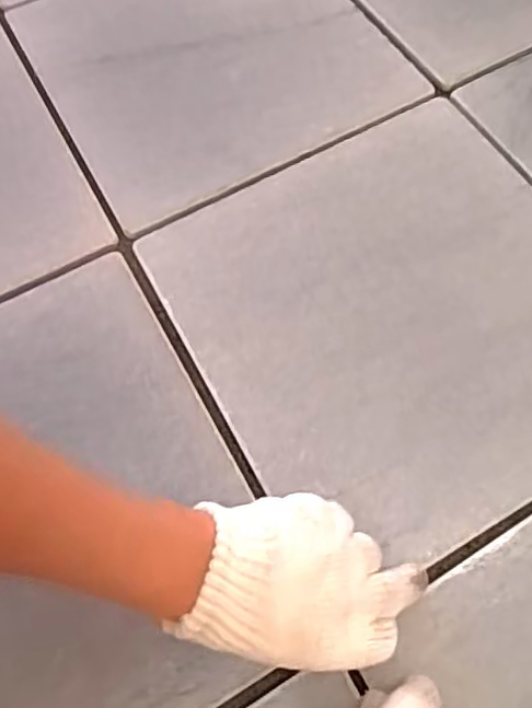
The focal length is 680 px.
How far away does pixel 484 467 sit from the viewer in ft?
1.510

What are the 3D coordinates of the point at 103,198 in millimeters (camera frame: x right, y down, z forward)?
(-133, -128, 543)

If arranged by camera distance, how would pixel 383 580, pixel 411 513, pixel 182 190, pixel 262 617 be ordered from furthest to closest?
pixel 182 190 → pixel 411 513 → pixel 383 580 → pixel 262 617

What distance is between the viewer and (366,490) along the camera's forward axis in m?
0.456

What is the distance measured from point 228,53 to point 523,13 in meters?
0.286

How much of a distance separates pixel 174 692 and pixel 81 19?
1.866 feet

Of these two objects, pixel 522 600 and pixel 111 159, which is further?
pixel 111 159

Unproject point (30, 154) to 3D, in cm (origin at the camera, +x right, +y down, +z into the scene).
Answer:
(-20.5, -17.4, 56.9)

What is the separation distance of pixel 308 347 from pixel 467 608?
0.615 ft

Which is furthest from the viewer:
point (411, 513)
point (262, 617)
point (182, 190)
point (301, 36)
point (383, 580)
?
point (301, 36)

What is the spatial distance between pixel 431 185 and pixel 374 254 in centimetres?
7.7

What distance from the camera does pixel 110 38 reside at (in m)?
0.604

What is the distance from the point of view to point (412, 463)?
18.16 inches

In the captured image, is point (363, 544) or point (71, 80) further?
point (71, 80)

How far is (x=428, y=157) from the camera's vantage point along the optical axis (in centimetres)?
54.7

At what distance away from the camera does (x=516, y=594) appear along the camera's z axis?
43.6 centimetres

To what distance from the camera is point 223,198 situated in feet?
1.777

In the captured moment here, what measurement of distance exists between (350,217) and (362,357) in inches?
4.68

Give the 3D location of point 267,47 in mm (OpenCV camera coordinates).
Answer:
(2, -289, 610)

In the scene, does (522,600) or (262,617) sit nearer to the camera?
(262,617)

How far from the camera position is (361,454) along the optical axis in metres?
0.464

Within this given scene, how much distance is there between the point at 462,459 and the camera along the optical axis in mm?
462

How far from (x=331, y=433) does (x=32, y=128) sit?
375 millimetres
